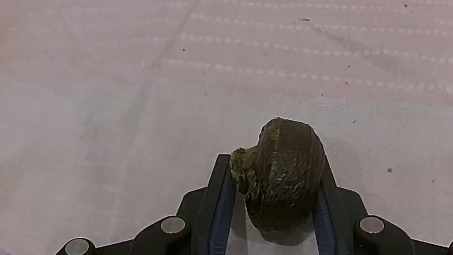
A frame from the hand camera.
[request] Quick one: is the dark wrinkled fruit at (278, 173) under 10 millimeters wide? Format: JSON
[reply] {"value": false}
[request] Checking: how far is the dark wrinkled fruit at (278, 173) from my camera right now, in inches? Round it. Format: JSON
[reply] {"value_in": 4}
